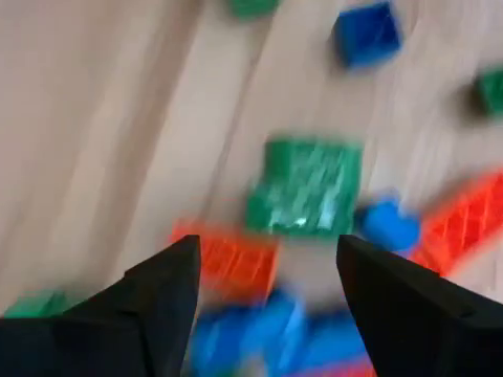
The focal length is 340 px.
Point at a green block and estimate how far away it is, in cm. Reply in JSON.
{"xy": [306, 189], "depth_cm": 19.7}
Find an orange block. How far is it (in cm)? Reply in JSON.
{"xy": [222, 262], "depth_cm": 18.9}
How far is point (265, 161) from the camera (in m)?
0.213
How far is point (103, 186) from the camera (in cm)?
21.3
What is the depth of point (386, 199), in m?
0.195
